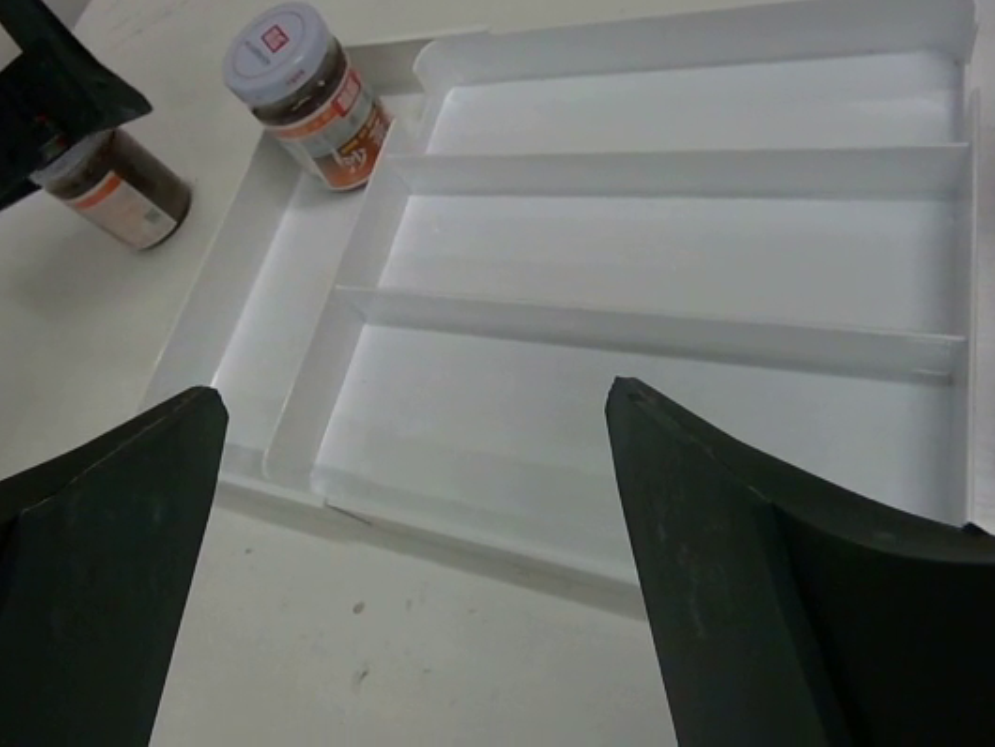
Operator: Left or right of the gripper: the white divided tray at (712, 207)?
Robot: right
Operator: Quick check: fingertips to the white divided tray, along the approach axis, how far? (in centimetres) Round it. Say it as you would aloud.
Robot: seventeen centimetres
